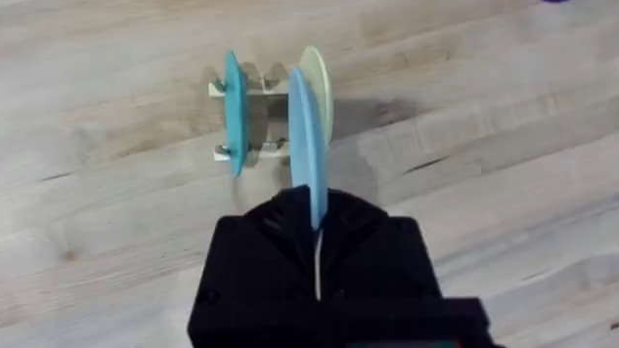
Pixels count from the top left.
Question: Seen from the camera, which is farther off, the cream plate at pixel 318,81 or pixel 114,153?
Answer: Pixel 114,153 is further away.

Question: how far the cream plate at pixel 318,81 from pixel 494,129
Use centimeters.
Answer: Approximately 25.6 cm.

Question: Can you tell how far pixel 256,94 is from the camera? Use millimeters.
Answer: Estimated at 387 mm.

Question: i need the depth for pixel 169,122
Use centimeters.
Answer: Depth: 39.1 cm.

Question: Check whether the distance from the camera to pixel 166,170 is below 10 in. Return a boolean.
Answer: false

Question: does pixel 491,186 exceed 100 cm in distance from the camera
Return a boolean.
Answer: false

